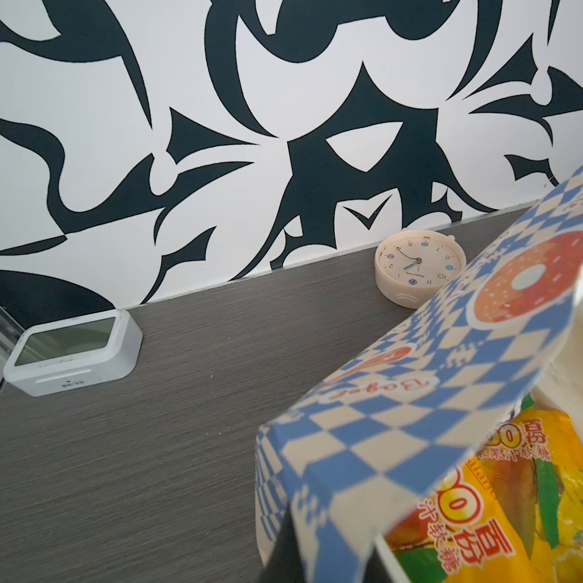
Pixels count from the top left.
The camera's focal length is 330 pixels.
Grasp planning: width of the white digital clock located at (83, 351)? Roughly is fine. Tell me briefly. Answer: About 84 millimetres, judging by the image.
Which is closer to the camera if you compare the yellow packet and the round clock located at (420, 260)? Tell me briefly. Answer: That would be the yellow packet.
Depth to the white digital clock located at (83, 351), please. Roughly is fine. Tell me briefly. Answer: I'd say 394 millimetres.
